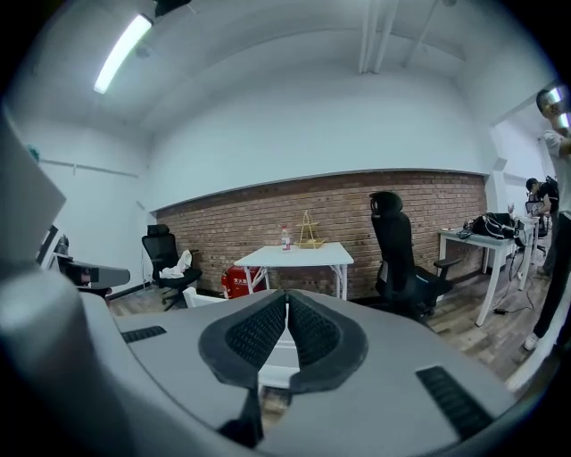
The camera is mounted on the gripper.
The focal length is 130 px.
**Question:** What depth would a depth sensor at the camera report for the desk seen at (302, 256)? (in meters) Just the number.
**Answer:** 0.93

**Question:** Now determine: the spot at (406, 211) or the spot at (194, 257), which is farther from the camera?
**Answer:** spot at (194, 257)

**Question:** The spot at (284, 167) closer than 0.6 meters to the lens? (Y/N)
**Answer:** N

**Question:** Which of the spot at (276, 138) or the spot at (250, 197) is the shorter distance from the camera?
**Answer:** spot at (276, 138)

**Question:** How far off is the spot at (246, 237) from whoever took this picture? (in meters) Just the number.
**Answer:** 1.54

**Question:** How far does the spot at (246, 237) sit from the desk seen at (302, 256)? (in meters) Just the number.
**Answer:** 0.84

